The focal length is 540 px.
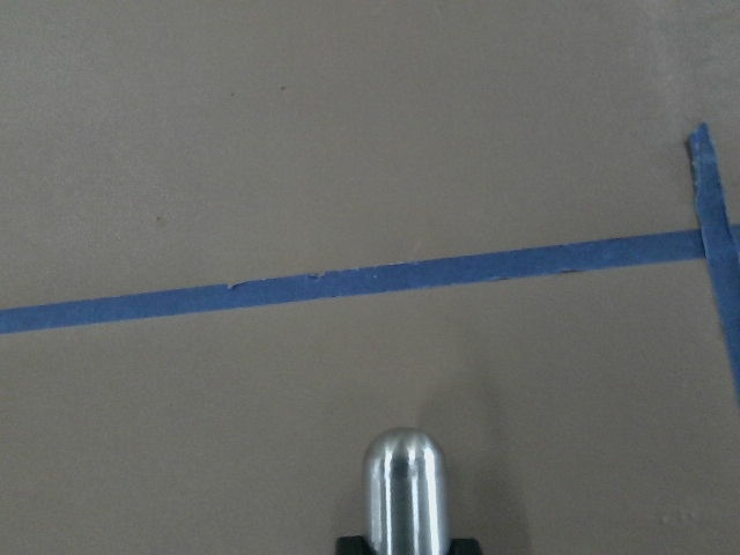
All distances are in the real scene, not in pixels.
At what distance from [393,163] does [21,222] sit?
0.156 m

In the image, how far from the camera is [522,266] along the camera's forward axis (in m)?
0.182

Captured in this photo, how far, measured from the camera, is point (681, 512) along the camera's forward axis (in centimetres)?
15.9

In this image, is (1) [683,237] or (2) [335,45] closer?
(1) [683,237]

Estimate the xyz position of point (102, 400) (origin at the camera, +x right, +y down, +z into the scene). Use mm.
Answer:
(-99, 44, 199)

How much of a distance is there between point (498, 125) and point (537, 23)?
4.3cm

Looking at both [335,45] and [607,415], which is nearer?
[607,415]

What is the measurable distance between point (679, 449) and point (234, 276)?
0.158m

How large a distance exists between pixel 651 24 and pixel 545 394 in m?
0.138

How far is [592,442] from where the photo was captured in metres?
0.167

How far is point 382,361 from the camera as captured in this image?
0.604ft

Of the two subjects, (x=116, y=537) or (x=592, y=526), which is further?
(x=116, y=537)

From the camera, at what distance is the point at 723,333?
168 mm

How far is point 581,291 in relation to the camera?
178 mm

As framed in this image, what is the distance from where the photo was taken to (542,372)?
17.4cm

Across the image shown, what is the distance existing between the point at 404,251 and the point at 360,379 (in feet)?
0.156

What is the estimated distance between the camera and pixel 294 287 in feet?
0.640

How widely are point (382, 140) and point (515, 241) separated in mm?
62

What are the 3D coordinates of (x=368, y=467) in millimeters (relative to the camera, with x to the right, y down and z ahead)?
(-1, 57, 164)

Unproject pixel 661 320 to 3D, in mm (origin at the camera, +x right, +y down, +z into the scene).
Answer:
(93, 13, 171)

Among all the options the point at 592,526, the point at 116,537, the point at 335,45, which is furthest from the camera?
the point at 335,45

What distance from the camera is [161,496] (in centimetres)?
18.7

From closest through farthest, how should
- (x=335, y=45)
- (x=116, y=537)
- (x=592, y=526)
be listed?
1. (x=592, y=526)
2. (x=116, y=537)
3. (x=335, y=45)
